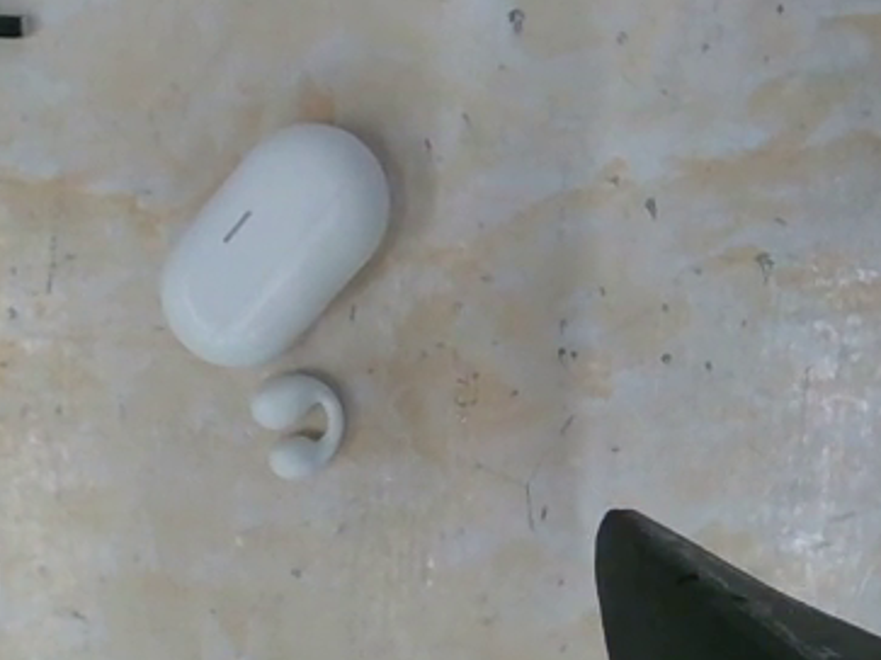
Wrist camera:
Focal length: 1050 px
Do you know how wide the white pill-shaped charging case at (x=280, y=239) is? 1.5 in.
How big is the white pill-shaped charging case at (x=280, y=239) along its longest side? 2.6 in.
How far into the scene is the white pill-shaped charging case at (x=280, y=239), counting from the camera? 10.0 in.
